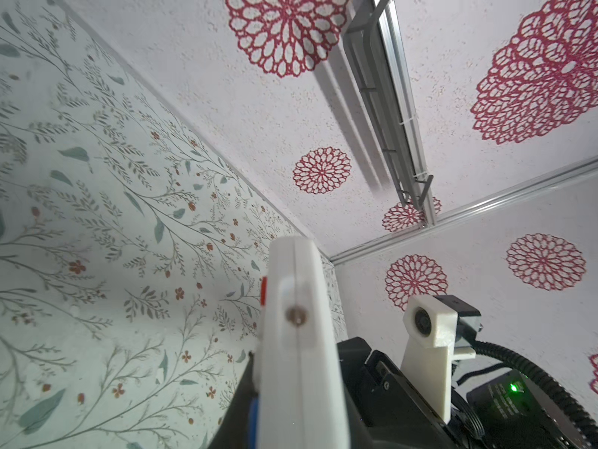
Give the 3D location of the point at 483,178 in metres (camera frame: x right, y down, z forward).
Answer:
(0.590, -0.138, 0.818)

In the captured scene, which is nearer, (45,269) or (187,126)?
(45,269)

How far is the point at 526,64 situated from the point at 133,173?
2.597 feet

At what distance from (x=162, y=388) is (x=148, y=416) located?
2.8 centimetres

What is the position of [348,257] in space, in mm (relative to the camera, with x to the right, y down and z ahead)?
(206, 131, 1083)

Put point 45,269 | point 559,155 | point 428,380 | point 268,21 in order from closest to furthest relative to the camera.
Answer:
point 428,380, point 45,269, point 268,21, point 559,155

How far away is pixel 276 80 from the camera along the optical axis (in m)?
0.52

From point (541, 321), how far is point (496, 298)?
4.19 inches

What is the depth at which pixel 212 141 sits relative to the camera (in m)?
0.57

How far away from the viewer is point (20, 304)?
0.21 m

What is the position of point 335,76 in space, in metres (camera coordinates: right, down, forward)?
(0.076, -0.290, 0.526)

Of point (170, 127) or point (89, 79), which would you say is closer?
point (89, 79)

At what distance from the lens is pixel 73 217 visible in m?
0.27

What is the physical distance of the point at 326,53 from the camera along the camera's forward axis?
0.49 meters

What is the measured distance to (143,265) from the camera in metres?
0.33

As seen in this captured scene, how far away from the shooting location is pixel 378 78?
1.318ft

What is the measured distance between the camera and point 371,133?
64.7 cm

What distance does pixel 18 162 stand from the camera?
0.25 m

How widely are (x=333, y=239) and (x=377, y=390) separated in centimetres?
78.7

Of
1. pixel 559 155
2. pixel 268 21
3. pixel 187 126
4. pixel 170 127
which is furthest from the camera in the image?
pixel 559 155

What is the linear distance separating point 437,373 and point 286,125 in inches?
21.14

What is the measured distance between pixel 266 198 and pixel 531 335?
83.1 cm
